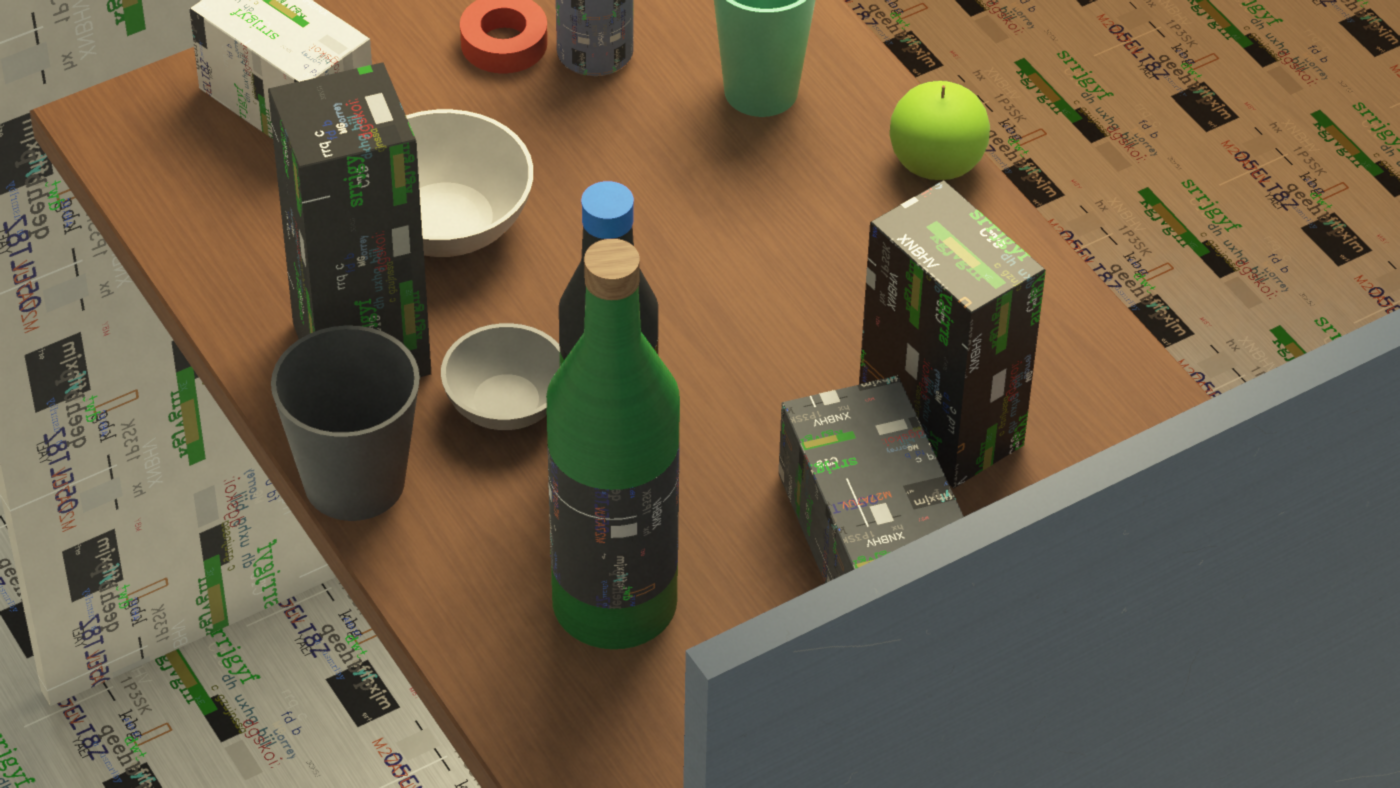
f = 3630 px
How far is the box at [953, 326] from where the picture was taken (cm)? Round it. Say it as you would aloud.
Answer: Two hundred sixteen centimetres.
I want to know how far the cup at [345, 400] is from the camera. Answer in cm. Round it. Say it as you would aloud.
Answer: Two hundred twenty-five centimetres.
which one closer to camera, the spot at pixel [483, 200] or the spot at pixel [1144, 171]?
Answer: The spot at pixel [483, 200].
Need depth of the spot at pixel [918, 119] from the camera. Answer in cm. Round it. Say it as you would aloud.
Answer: Two hundred forty centimetres.
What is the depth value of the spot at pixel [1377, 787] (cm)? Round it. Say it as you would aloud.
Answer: Two hundred eighteen centimetres.
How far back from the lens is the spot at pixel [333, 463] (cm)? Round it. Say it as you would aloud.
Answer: Two hundred eighteen centimetres.
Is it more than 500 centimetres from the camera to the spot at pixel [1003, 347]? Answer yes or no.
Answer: No.
